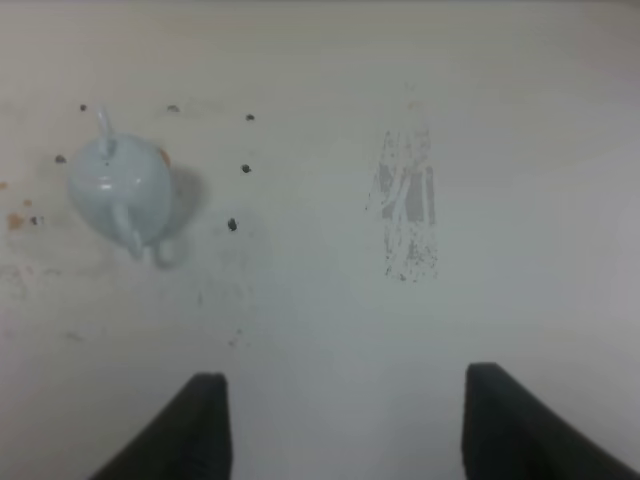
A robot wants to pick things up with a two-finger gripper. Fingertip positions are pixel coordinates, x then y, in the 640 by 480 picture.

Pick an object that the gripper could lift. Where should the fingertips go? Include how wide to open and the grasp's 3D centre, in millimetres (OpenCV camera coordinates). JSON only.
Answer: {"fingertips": [[66, 215], [176, 158]], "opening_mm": 87, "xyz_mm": [-140, -41, 432]}

